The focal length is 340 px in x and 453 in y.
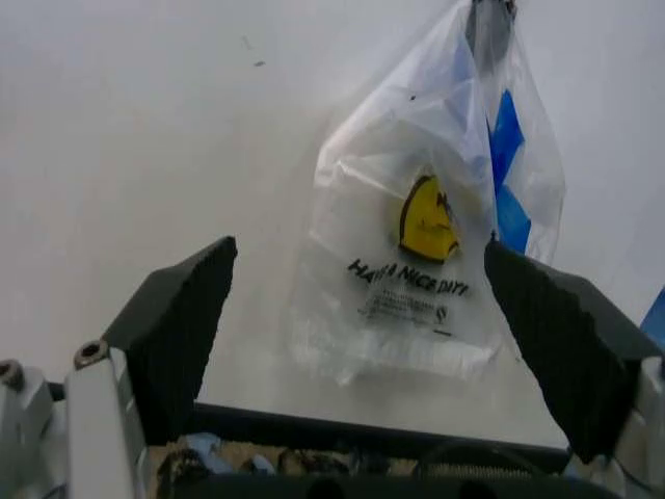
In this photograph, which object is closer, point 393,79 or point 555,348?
point 555,348

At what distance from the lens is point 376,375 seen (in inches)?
22.32

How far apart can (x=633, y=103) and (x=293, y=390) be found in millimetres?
591

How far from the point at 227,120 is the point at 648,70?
22.29 inches

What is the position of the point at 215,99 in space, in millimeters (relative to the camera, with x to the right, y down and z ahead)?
(-132, -131, 386)

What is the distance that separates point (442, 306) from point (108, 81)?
1.487 feet

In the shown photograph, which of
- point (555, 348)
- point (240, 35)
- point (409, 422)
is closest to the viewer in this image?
point (555, 348)

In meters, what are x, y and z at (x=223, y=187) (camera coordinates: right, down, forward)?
(-0.133, -0.060, 0.421)

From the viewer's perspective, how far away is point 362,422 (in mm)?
599

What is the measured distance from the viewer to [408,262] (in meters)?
0.424

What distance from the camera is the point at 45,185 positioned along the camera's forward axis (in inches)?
15.25

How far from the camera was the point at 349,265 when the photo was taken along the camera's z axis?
15.91 inches

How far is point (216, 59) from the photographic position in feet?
1.223

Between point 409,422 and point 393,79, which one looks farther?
point 409,422

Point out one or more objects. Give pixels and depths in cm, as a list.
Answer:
- bag (425,222): 41.3 cm

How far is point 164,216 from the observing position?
1.383ft

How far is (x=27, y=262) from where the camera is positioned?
0.414 metres

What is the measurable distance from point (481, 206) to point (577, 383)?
0.357 m
